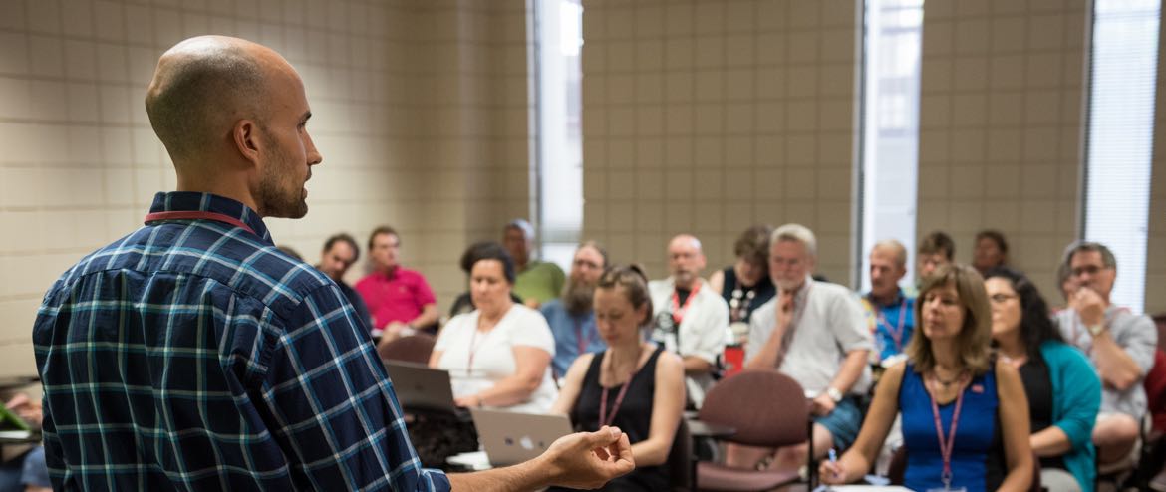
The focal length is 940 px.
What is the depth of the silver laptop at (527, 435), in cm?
319.3
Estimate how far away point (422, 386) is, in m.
3.949
